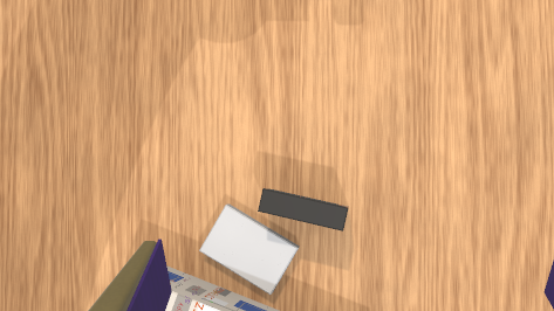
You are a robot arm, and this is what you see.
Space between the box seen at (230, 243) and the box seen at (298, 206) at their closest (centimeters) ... 1.0 cm
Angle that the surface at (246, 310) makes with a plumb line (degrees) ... 0°
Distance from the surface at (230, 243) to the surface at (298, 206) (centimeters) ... 5.9 cm
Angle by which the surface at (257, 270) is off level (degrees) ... 0°
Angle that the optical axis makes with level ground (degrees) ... 80°
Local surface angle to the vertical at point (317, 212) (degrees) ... 90°
